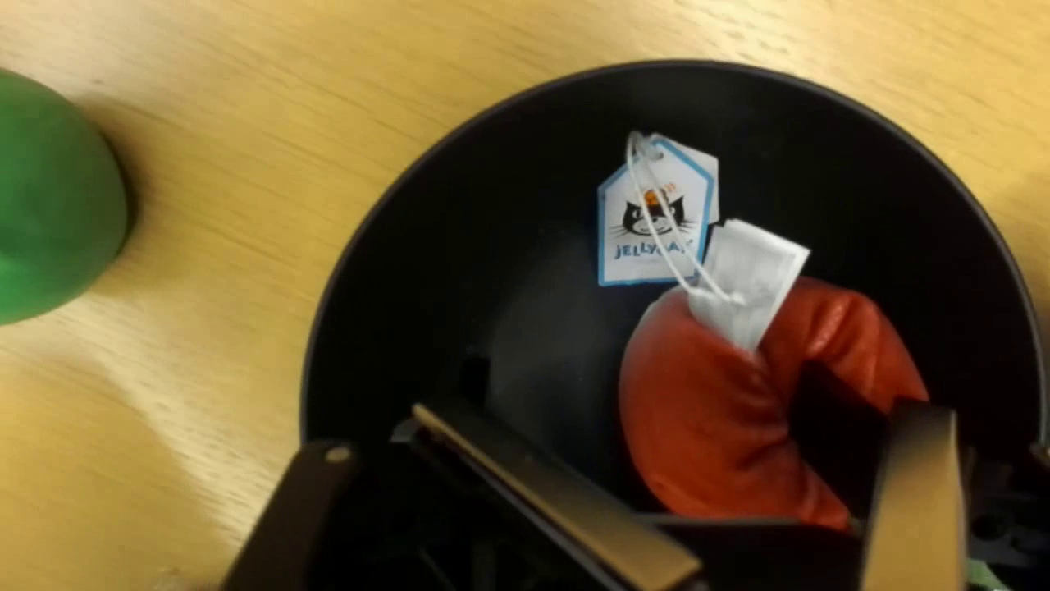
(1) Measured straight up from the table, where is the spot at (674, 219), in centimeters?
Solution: It's 2.3cm up.
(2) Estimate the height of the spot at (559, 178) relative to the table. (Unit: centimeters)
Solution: Its height is 2.6cm.
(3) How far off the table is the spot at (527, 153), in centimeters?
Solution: Its height is 3.8cm.
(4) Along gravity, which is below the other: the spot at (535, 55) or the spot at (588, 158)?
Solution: The spot at (535, 55) is lower.
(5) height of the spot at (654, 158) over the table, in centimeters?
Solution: It's 2.8cm up.
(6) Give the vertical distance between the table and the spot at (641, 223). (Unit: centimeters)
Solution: Its height is 2.1cm.
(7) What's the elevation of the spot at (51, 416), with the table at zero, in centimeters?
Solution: It's 0.0cm up.
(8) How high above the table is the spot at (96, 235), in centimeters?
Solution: It's 2.7cm up.
